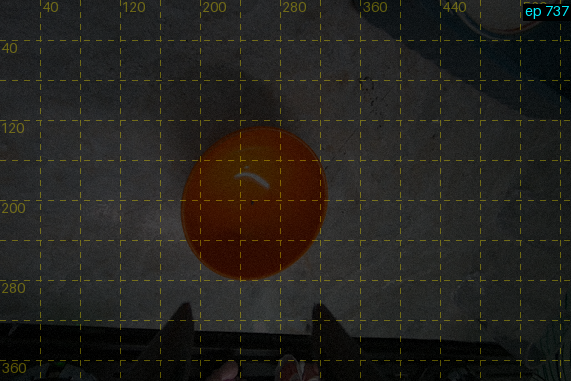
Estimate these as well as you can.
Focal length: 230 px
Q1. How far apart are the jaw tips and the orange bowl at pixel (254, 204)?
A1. approx. 5.1 inches

